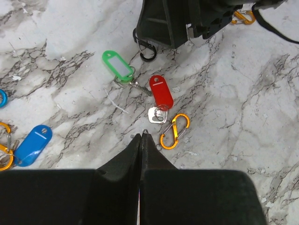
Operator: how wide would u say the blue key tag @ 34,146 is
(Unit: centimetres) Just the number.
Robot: 2.3
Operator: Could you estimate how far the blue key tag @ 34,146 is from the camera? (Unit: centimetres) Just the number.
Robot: 19.9
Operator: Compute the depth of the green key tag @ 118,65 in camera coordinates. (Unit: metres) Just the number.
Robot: 0.229
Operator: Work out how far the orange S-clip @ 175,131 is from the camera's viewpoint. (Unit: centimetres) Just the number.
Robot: 23.3
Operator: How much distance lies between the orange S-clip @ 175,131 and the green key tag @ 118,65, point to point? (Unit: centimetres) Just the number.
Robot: 11.0
